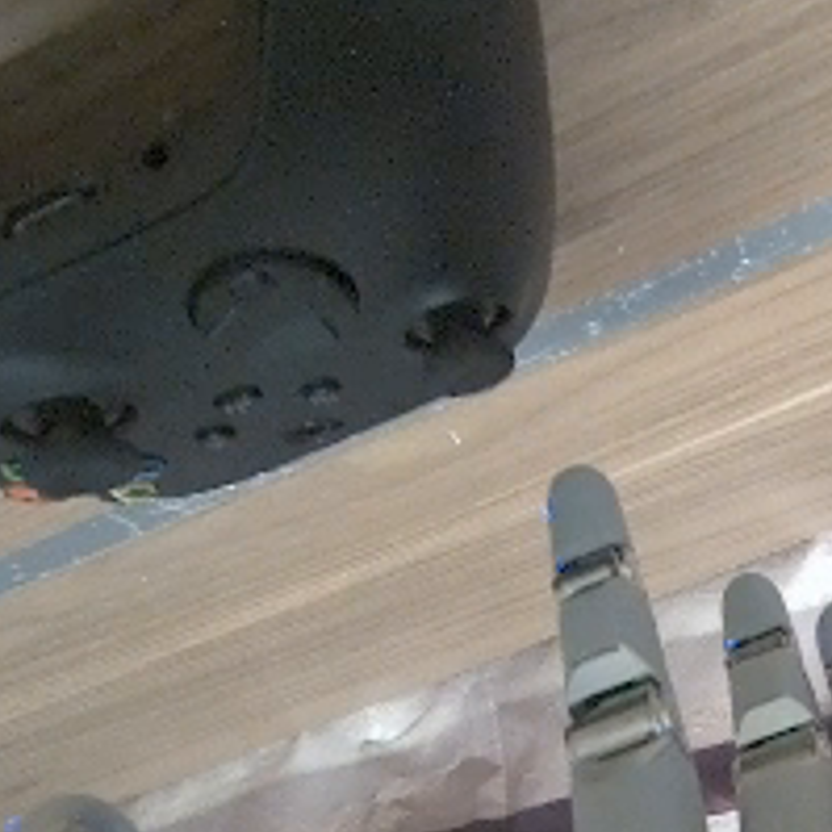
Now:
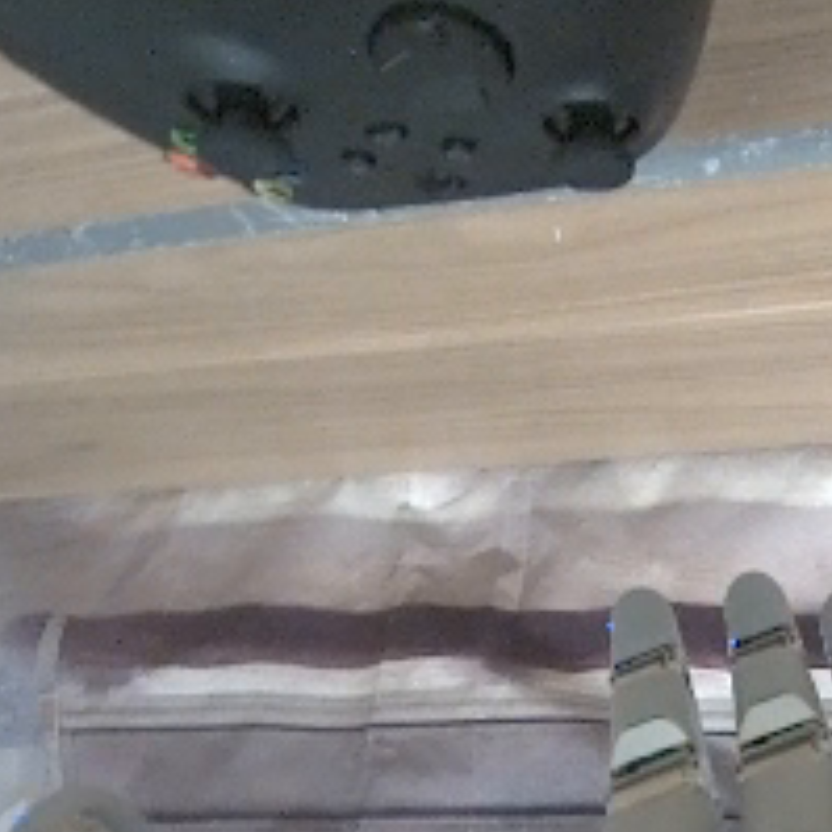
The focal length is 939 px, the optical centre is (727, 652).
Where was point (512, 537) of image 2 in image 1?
[484, 741]
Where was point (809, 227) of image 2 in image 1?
[706, 356]
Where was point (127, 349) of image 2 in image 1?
[39, 681]
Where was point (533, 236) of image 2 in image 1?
[429, 447]
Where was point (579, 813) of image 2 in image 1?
out of view
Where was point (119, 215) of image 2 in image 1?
out of view
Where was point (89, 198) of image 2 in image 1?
out of view
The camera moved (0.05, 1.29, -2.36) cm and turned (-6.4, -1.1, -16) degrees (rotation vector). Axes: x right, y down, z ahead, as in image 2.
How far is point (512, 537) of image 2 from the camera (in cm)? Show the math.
Same point in image 1: (484, 741)
Lens distortion: small, but non-square pixels can throw off triangulation
Estimated depth ≈ 56.8 cm
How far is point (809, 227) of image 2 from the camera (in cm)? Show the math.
Same point in image 1: (706, 356)
Lens distortion: small, but non-square pixels can throw off triangulation
Estimated depth ≈ 31.1 cm
